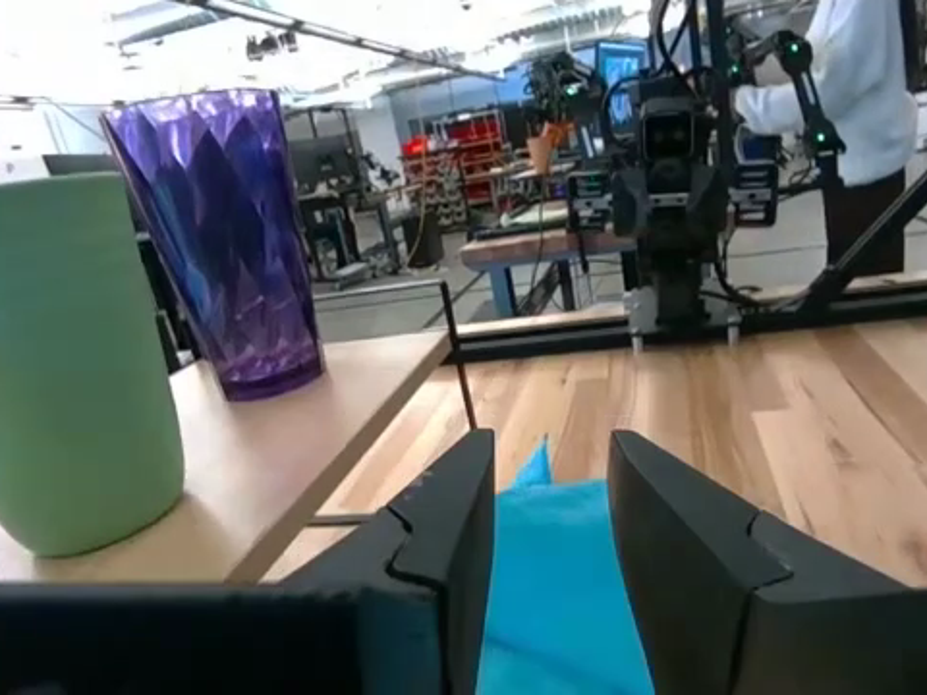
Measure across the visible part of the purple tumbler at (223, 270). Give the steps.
Actual size ≈ 15.8 cm
Edges: (187, 96), (251, 398)
Apparent size = √((251 − 187)² + (398 − 96)²) = 309 px
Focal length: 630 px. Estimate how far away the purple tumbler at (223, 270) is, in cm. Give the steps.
Depth = focal length × actual size ÷ apparent size = 630 × 15.8 ÷ 309 = 32.2 cm
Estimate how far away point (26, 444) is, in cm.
19.6
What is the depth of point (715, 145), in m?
0.63
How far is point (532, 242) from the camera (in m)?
1.80
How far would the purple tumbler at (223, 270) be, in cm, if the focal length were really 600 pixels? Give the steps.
Depth = focal length × actual size ÷ apparent size = 600 × 15.8 ÷ 309 = 30.7 cm
